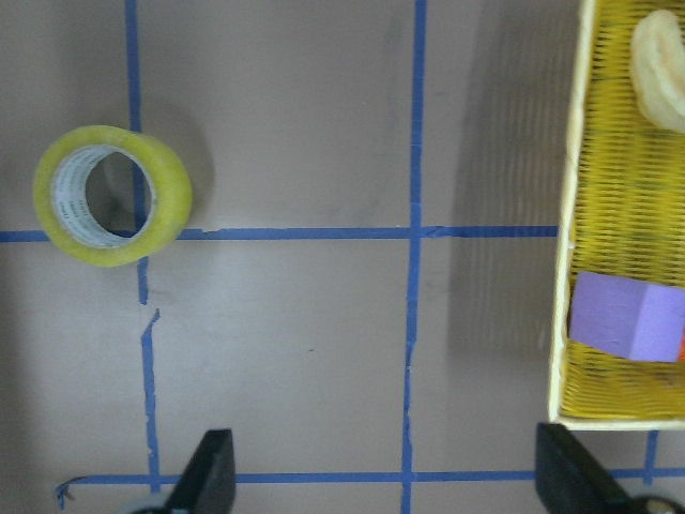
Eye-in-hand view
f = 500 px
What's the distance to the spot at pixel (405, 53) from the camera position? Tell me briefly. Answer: 42.0cm or so.
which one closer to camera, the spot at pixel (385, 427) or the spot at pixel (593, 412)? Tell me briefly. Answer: I'd say the spot at pixel (593, 412).
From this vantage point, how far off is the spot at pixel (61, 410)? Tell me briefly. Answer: Around 47.0cm.
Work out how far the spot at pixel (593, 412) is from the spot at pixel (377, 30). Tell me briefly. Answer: My estimate is 35.9cm.
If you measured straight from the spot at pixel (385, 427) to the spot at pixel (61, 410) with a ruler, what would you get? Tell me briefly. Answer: About 30.8cm apart.
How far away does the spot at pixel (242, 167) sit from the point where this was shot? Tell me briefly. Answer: About 43.3cm from the camera.
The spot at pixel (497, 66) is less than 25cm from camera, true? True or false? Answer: False
